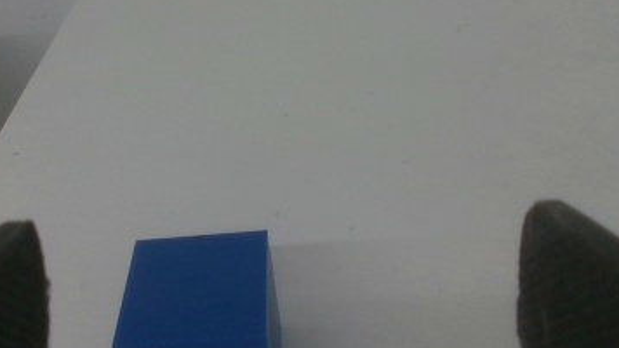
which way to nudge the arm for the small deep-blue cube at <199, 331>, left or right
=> left
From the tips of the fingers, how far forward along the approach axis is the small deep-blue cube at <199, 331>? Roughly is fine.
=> approximately 0.11 metres
